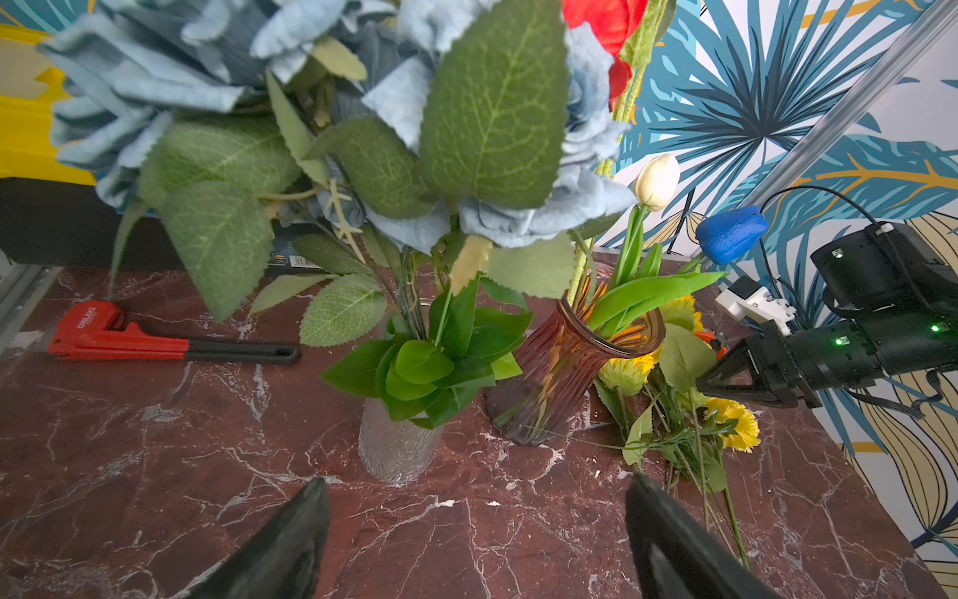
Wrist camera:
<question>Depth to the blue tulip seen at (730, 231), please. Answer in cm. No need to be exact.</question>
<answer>24 cm</answer>
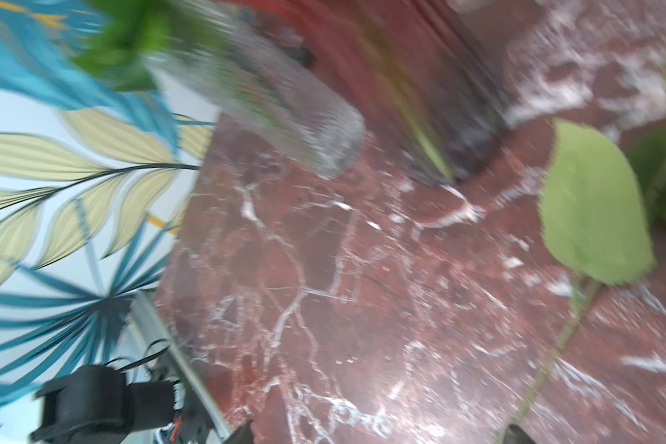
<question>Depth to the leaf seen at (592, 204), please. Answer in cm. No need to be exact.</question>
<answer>18 cm</answer>
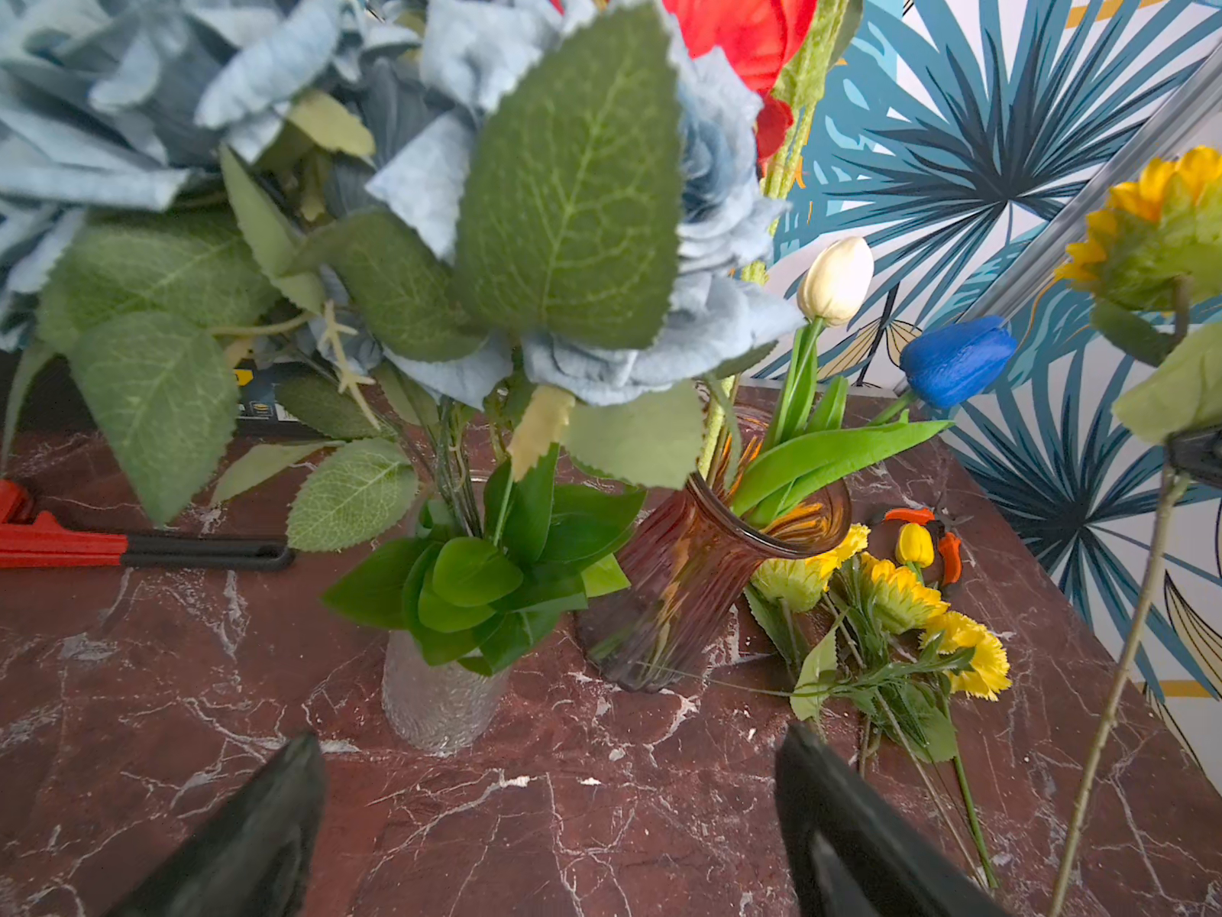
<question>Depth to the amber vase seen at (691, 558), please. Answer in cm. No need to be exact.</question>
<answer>31 cm</answer>
